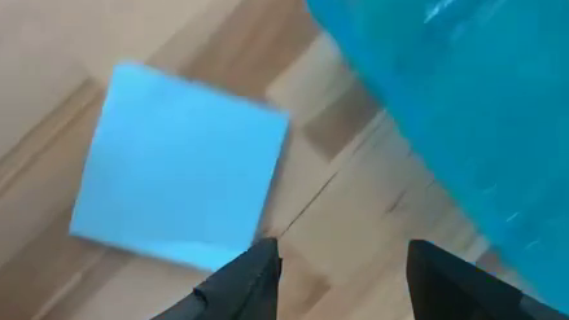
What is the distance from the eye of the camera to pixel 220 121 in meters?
0.197

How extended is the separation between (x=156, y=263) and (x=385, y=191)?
115 mm

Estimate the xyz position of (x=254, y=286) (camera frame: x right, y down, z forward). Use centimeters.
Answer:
(-0.5, 2.3, 7.4)

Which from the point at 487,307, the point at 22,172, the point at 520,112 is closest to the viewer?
the point at 487,307

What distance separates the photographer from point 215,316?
0.063 metres

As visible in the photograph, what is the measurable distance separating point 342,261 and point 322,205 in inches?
1.19

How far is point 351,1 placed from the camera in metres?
0.204

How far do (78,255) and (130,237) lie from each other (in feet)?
0.080

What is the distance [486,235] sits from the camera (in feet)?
0.691

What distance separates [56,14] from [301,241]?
14.8 centimetres

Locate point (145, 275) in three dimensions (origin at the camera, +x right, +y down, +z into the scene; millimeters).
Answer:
(-64, 54, 196)

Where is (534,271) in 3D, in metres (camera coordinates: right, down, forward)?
(0.135, 0.060, 0.214)

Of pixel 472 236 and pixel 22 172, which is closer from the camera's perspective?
pixel 22 172

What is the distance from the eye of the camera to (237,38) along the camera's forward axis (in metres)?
0.199

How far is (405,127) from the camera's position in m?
0.204

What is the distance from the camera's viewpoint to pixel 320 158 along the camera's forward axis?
0.204 metres

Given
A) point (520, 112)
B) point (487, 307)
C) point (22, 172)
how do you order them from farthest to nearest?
point (520, 112) → point (22, 172) → point (487, 307)

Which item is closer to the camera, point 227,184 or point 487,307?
point 487,307

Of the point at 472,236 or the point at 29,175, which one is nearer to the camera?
the point at 29,175

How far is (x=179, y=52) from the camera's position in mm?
196

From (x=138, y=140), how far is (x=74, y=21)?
0.057 meters

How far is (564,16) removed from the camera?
0.215 metres

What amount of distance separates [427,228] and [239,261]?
0.488 ft
